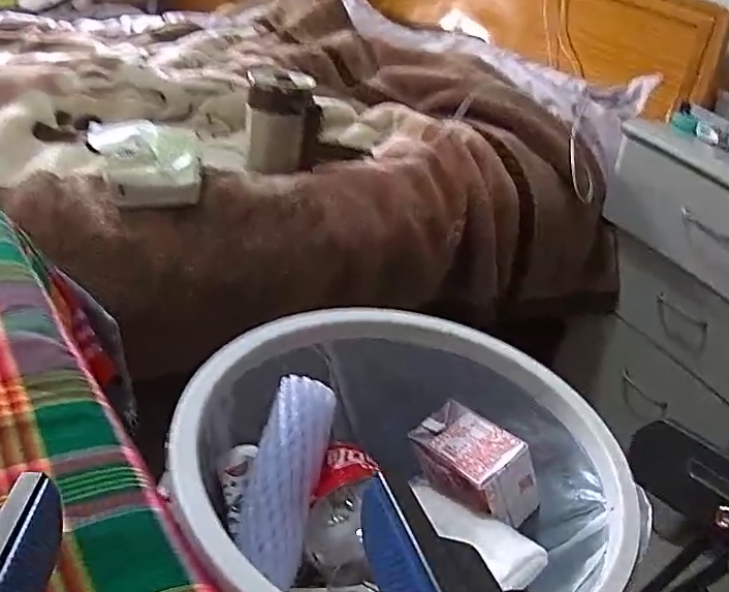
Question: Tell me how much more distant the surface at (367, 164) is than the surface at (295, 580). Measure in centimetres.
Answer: about 50.3 cm

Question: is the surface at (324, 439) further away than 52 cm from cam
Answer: no

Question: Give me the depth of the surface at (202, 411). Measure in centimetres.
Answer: about 29.3 cm

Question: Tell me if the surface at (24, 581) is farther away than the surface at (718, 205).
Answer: no

